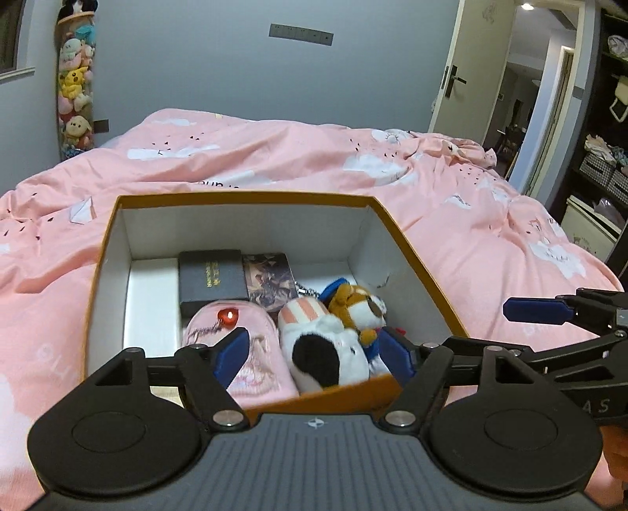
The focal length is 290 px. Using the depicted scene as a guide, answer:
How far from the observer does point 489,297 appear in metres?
0.272

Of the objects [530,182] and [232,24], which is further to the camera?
[530,182]

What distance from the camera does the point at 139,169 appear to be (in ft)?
1.503

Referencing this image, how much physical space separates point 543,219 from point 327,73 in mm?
1646

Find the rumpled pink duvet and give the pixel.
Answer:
[471,220]

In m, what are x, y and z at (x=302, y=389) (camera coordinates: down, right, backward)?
(0.097, -0.010, -0.212)

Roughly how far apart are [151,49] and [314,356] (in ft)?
6.694

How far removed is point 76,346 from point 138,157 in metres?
0.482

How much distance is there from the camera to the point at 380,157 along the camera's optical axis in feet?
2.429

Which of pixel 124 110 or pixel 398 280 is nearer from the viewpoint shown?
pixel 398 280

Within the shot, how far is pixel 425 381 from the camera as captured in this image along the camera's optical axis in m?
0.073

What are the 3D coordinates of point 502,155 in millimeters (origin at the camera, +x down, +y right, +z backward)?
(-1691, 2945, -3714)

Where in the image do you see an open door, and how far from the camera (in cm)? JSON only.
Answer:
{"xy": [451, 79], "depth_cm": 156.9}

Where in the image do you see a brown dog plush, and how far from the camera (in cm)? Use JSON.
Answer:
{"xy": [357, 307], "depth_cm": 28.9}

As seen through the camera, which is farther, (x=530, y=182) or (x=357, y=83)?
(x=530, y=182)

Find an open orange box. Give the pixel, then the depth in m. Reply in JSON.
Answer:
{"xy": [243, 195], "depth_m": 0.290}

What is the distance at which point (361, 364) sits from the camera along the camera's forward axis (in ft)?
0.777

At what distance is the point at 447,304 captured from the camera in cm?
24.7

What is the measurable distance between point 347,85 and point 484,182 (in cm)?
136.0

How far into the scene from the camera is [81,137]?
1.293m

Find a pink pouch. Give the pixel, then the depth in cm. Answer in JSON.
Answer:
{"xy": [220, 326], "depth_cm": 24.6}

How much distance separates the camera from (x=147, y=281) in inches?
10.98

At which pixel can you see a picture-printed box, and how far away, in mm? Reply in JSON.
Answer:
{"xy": [271, 279], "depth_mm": 333}
